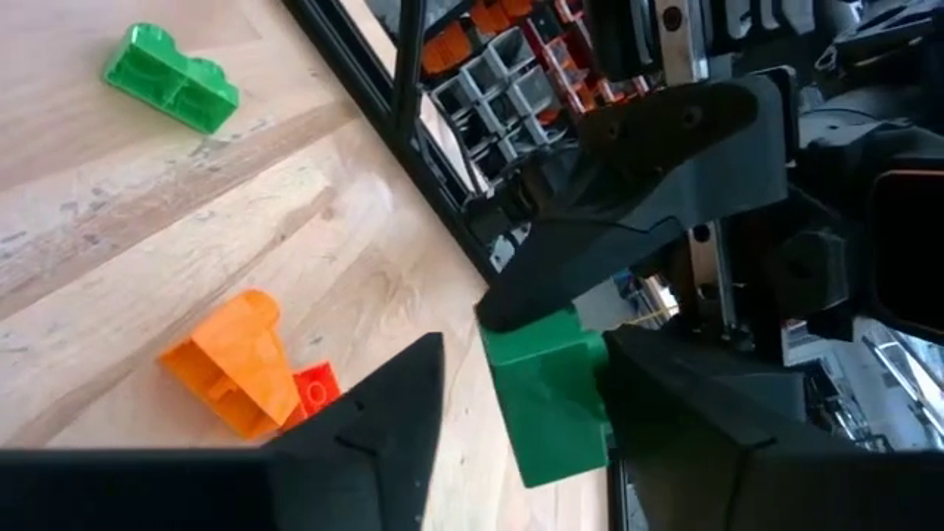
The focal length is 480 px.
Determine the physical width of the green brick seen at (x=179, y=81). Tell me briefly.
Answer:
About 3.6cm.
